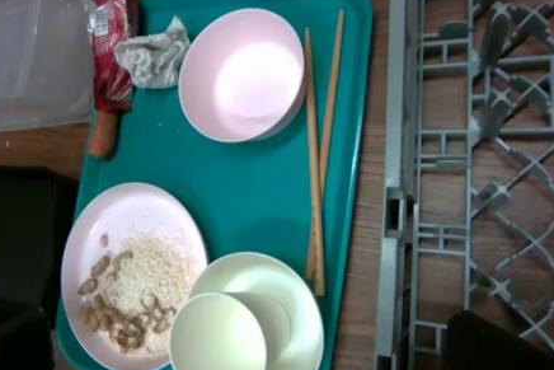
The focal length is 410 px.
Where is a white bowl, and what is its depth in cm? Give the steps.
Pixel: (243, 62)
Opposite edges: (242, 9), (242, 140)
Size in the image = 140 - 9 = 131 px
Real size ≈ 11.5 cm
Distance = focal length × real size / size in the image = 410 × 11.5 / 131 = 36.0 cm
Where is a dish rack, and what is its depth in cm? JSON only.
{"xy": [520, 230], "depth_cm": 27.9}
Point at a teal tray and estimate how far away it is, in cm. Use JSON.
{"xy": [238, 182], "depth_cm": 39.3}
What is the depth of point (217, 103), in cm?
39.4
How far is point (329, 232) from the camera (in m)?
0.35
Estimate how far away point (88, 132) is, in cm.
49.3
